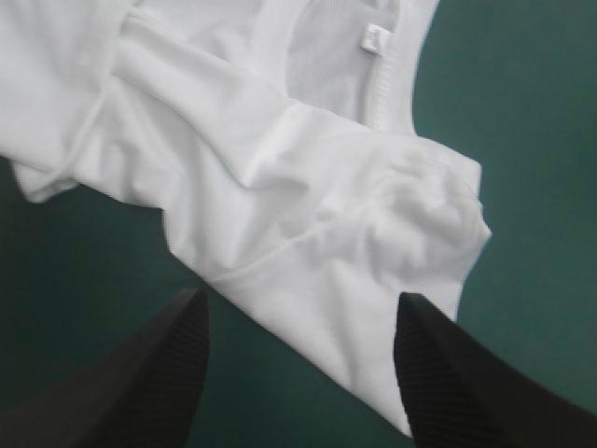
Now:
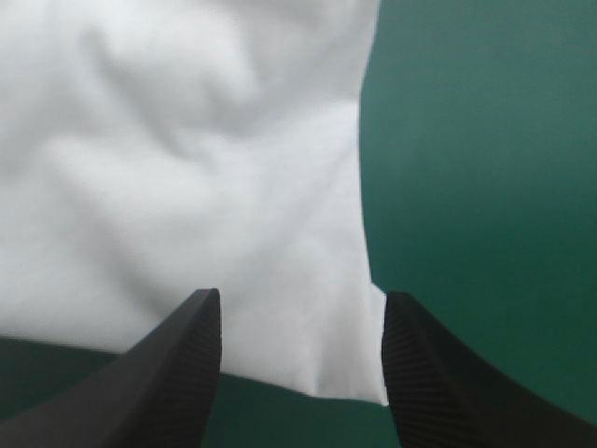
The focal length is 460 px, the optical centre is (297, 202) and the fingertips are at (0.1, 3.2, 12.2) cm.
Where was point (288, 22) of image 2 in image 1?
[445, 243]
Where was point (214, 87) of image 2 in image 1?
[407, 258]
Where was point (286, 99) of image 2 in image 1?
[434, 272]
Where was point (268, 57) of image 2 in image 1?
[434, 253]
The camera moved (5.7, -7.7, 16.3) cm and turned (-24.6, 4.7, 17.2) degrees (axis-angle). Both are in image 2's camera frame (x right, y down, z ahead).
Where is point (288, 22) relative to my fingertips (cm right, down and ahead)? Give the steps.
Same point in image 1: (445, 243)
Lens distortion: small
With the camera's turn undone = (445, 243) rotated by (24.6, -4.7, -17.2) degrees = (389, -1)
Disparity in x = 389 − 288 = 101 px
Pixels from centre = 389 − 297 = 92 px
Depth = (focal length × move right − pixels from centre × move ahead) ÷ disparity = (460 × 5.7 − 92 × 16.3) ÷ 101 = (2622 − 1499.6) ÷ 101 = 1122.4 ÷ 101 = 11.1 cm
Right of the camera = (x − centre x) × depth ÷ focal length = (288 − 297) × 11.1 ÷ 460 = -0.2 cm
Down from the camera = (y − centre y) × depth ÷ focal length = (22 − 202) × 11.1 ÷ 460 = -4.3 cm
From the fingertips = (right, down, depth) − fingertips = (-0.2, -4.3, 11.1) − (0.1, 3.2, 12.2) = (-0.3, -7.5, -1.1) cm
Between the fingers? no
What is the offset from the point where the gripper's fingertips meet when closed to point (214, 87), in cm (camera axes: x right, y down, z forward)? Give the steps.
Same point in image 1: (407, 258)
Lens distortion: small
With the camera's turn undone = (407, 258) rotated by (24.6, -4.7, -17.2) degrees = (354, 28)
Disparity in x = 354 − 214 = 140 px
Pixels from centre = 354 − 297 = 57 px
Depth = (focal length × move right − pixels from centre × move ahead) ÷ disparity = (460 × 5.7 − 57 × 16.3) ÷ 140 = (2622 − 929.1) ÷ 140 = 1692.9 ÷ 140 = 12.1 cm
Right of the camera = (x − centre x) × depth ÷ focal length = (214 − 297) × 12.1 ÷ 460 = -2.2 cm
Down from the camera = (y − centre y) × depth ÷ focal length = (87 − 202) × 12.1 ÷ 460 = -3.0 cm
From the fingertips = (right, down, depth) − fingertips = (-2.2, -3.0, 12.1) − (0.1, 3.2, 12.2) = (-2.3, -6.2, -0.1) cm
Between the fingers? no
